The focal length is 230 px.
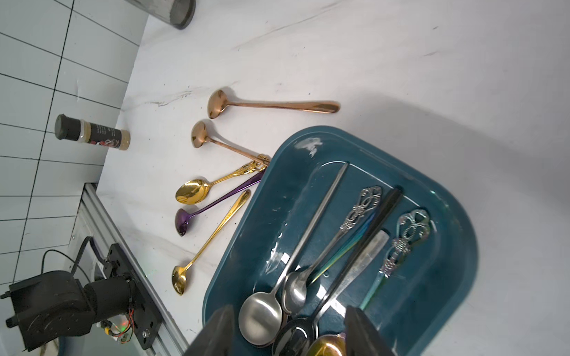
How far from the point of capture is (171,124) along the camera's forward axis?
0.414 metres

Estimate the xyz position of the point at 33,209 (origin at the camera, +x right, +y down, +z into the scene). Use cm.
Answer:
(-56.3, 6.6, 52.5)

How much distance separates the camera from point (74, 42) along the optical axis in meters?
0.461

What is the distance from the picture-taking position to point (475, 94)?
0.188 m

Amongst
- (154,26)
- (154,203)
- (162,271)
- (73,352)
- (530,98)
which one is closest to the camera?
(530,98)

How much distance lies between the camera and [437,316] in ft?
0.445

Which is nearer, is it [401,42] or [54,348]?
[401,42]

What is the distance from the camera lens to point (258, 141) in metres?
0.305

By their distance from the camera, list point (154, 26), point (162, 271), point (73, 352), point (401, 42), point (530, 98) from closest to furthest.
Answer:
point (530, 98), point (401, 42), point (162, 271), point (154, 26), point (73, 352)

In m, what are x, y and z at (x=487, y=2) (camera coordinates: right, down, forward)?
(0.162, -0.131, 0.190)

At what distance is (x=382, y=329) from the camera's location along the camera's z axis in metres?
0.203

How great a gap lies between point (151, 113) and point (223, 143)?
0.693 feet

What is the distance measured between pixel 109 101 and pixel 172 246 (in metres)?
0.378

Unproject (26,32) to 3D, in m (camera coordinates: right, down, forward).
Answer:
(-0.443, -0.233, 0.415)

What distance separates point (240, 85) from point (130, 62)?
1.219 feet

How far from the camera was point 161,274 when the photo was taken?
39.7cm

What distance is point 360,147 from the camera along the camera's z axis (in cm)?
17.1

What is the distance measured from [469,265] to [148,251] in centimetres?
46.7

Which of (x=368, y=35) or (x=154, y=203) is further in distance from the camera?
(x=154, y=203)

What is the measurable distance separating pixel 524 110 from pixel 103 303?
0.569m

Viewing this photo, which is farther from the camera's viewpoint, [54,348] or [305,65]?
[54,348]

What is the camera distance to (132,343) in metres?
0.426

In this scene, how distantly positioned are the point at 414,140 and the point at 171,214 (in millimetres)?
372
